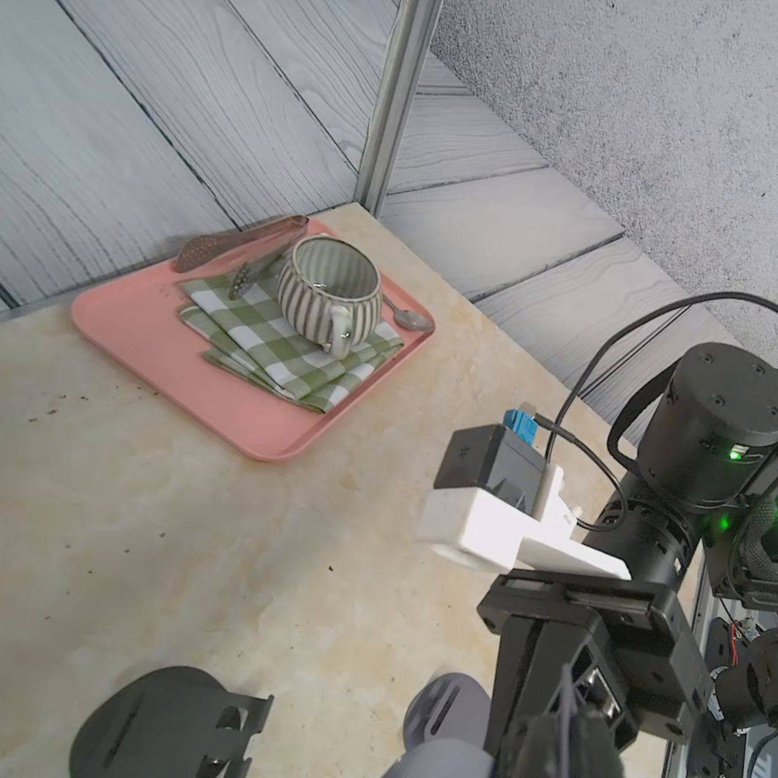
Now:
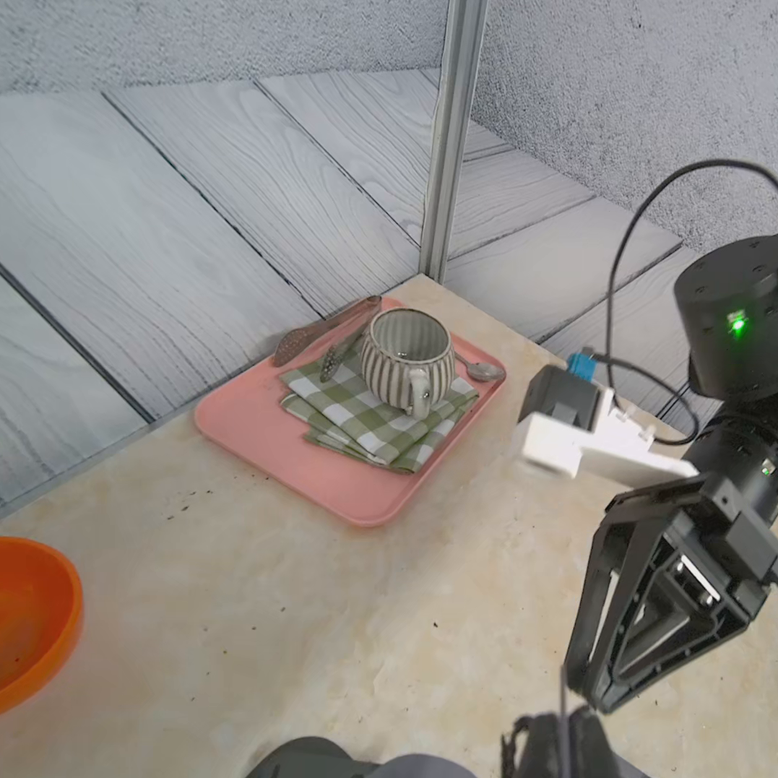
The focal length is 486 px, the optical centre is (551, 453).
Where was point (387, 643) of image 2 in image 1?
[277, 581]
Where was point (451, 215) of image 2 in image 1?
[397, 148]
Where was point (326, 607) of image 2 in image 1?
[213, 537]
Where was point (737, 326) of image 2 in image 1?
moved
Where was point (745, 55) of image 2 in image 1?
[706, 65]
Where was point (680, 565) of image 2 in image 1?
moved
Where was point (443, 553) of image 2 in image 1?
[347, 498]
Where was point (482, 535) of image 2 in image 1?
[389, 485]
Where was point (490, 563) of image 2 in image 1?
[394, 514]
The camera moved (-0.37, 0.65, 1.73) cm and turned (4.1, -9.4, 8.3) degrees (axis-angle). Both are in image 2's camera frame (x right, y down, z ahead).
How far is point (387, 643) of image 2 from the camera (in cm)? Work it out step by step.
In image 1: (277, 581)
Lens distortion: small, but non-square pixels can throw off triangulation
Depth ≈ 40.6 cm
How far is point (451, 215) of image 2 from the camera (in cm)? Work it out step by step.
In image 1: (397, 148)
Lens distortion: small, but non-square pixels can throw off triangulation
Depth ≈ 69.7 cm
